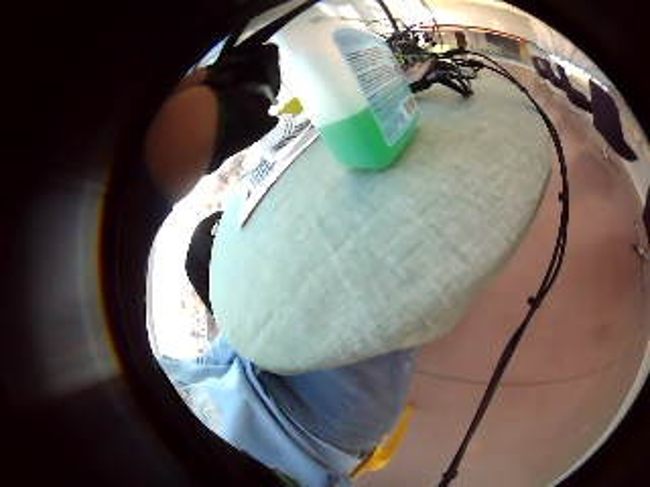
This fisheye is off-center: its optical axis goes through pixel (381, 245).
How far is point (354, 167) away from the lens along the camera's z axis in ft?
0.44

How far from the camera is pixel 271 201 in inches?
7.51

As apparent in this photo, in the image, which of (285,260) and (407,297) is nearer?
(407,297)

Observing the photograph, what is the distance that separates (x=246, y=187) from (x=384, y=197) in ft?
1.07

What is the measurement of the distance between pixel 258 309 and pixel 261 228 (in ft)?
0.34

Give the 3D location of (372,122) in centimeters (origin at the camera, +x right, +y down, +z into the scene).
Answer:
(-0.6, -8.8, 9.8)

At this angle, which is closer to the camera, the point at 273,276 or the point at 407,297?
the point at 407,297

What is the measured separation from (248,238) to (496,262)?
26.6cm

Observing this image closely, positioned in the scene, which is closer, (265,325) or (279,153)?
(265,325)

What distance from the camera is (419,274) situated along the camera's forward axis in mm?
86

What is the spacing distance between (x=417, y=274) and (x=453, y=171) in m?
0.08

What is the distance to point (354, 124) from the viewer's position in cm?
9.6

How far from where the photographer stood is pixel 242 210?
0.749 ft

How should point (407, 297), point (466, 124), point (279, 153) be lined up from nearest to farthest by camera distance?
point (407, 297) < point (466, 124) < point (279, 153)

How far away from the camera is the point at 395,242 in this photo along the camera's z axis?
0.325ft

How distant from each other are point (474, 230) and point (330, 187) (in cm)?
12.6

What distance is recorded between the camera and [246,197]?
0.24 metres

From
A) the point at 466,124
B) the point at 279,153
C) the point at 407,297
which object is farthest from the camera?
the point at 279,153

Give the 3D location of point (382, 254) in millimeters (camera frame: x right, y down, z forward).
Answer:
(1, 5, 99)

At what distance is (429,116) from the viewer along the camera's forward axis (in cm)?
14.1

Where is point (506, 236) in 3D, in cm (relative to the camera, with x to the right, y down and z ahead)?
(7.0, -0.5, 7.5)

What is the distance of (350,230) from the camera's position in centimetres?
11.5

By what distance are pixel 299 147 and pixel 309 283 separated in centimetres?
23.7
